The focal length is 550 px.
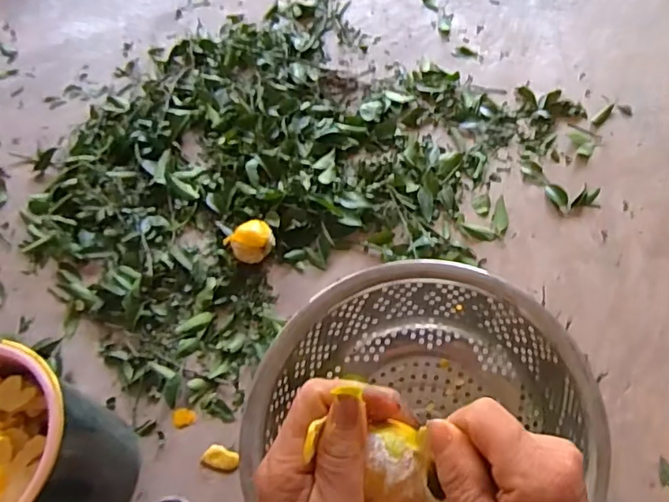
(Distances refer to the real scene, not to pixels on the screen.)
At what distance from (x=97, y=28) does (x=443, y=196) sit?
0.840 m

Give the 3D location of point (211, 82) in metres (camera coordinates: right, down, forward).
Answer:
(-0.231, -0.328, 1.104)

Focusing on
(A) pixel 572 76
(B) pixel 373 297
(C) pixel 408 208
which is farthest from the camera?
(A) pixel 572 76

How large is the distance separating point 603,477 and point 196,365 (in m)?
0.569

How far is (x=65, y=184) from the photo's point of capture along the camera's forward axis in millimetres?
1021

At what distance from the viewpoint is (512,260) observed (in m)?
0.853

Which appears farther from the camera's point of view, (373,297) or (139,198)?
(139,198)

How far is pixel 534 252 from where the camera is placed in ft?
2.802

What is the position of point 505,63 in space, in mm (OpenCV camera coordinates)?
(340, -370, 1043)

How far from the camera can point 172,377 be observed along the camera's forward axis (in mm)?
836

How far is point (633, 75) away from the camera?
3.240 feet

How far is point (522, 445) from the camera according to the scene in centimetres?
23.4

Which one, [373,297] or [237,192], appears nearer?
[373,297]

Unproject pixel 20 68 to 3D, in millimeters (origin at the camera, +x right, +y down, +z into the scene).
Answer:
(-622, -370, 1198)

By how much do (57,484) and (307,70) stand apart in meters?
0.775

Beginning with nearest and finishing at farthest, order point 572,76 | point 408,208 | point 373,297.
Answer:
1. point 373,297
2. point 408,208
3. point 572,76

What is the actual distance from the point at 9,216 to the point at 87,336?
0.974ft

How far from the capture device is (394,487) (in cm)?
25.7

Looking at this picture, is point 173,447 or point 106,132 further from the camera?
point 106,132

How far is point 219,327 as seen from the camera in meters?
0.865

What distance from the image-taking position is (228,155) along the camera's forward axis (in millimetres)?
1009

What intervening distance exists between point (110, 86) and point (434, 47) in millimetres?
648

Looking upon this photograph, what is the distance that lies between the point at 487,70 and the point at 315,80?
13.15 inches
